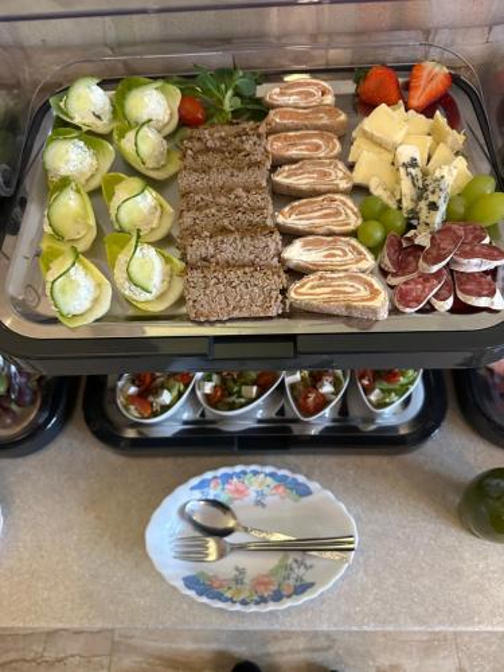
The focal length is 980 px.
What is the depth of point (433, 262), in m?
0.892
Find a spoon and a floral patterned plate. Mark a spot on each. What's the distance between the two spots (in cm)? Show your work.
Spoon: pixel (230, 523), depth ≈ 101.1 cm
Floral patterned plate: pixel (253, 567), depth ≈ 99.6 cm
Gap across the image ≈ 4.8 cm
Depth gap = 101.1 - 99.6 = 1.5 cm
Straight-line distance = √(gap across the image² + depth gap²) = √(4.8² + 1.5²) = 5.0 cm
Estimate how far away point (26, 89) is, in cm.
107.7
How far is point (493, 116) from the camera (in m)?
1.036
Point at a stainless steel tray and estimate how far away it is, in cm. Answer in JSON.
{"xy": [269, 425], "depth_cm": 105.6}
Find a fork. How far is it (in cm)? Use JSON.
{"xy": [226, 547], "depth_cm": 100.0}
